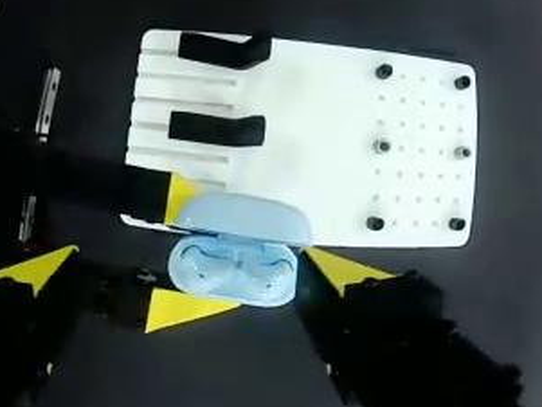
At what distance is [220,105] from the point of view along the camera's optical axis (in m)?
0.283

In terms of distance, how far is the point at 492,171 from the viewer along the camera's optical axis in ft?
1.041

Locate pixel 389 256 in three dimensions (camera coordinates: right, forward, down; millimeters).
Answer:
(101, 311, 48)

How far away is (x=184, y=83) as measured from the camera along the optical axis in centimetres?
27.9

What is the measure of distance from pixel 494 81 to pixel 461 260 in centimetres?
16.8

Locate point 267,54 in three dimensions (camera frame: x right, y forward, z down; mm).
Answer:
(-1, 250, -102)

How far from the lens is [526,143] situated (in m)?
0.320

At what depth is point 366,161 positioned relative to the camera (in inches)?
11.71

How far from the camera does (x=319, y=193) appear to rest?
0.296m

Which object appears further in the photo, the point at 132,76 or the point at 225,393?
the point at 225,393

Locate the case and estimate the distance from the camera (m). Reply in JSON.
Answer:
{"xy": [233, 265], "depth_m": 0.137}

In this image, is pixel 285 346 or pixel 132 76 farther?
pixel 285 346

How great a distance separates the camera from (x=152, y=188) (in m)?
0.138

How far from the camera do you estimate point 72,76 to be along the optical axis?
27.5cm

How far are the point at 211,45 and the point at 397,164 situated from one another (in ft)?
0.573

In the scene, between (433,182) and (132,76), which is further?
(433,182)

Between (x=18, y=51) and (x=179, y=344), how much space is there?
297 millimetres

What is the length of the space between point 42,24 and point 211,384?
35.6 cm
